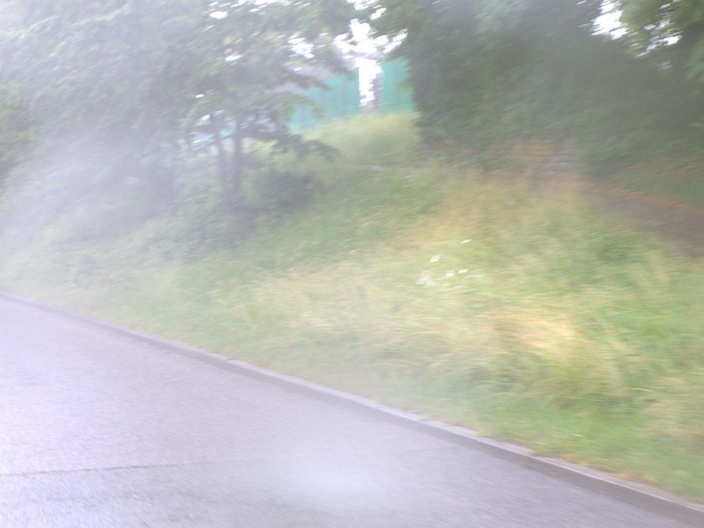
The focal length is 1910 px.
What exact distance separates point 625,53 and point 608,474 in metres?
21.4

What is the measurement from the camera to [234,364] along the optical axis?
17535 millimetres

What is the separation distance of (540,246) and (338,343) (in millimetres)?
2380

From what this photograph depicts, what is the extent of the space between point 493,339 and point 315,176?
17005 millimetres

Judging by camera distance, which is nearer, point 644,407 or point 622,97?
point 644,407

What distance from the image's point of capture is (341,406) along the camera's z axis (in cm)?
1374

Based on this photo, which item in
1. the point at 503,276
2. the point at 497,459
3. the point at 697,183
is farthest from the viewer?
the point at 697,183

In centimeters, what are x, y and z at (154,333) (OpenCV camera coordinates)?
(-224, 77, 2165)

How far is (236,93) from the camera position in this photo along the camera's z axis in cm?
2863

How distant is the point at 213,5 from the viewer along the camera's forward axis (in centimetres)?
3131

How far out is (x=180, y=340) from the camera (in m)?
20.2

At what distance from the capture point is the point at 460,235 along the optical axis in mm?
19464

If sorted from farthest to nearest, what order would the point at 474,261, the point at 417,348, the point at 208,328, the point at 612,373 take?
the point at 208,328
the point at 474,261
the point at 417,348
the point at 612,373

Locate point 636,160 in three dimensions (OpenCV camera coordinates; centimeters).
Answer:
(435, -158, 2913)

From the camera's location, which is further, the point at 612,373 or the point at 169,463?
the point at 612,373

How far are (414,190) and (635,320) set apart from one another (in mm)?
14127

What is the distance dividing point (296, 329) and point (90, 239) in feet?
70.0

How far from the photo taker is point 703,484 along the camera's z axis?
9.07 metres

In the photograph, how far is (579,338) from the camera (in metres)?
12.4

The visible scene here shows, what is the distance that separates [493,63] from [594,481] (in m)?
27.6

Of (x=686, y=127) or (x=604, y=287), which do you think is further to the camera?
(x=686, y=127)

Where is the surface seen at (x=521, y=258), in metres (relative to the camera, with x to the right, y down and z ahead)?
(1.60, -0.05, 18.07)

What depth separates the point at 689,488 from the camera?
29.5 feet
